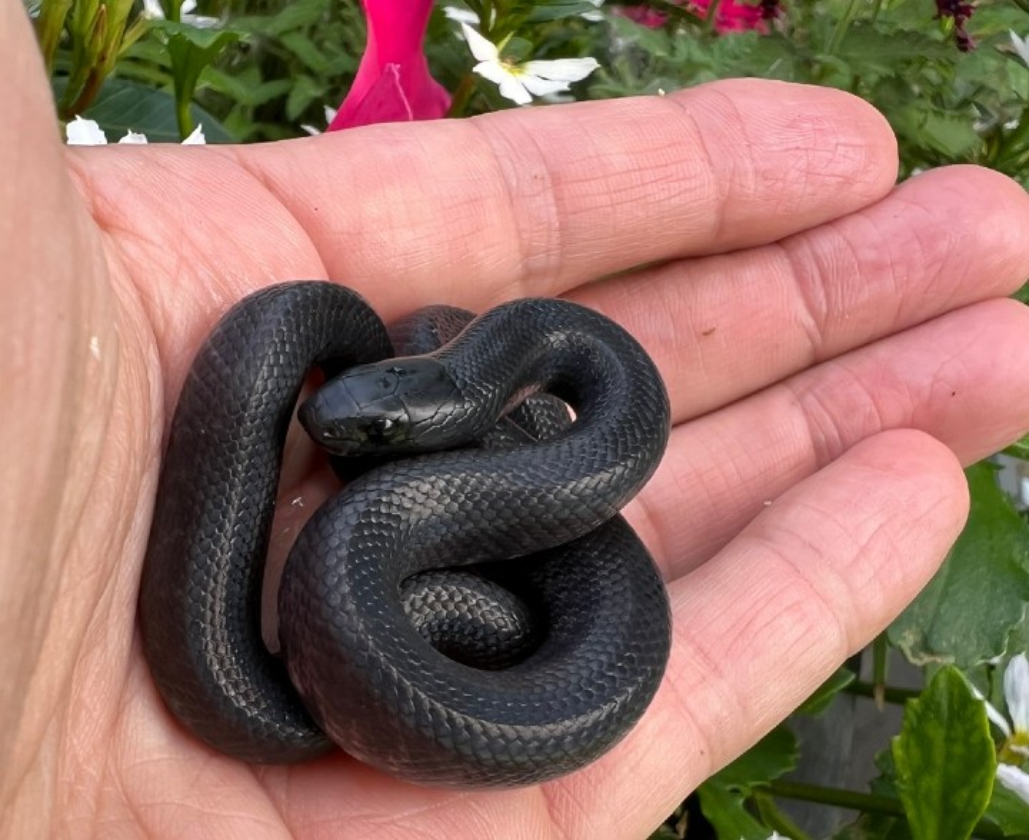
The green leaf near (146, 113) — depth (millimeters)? Approx. 263 mm.
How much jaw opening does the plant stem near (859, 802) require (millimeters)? Approx. 3 mm.
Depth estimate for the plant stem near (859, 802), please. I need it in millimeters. Approx. 258 mm.
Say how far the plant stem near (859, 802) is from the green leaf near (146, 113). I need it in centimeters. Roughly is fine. Approx. 16 cm.
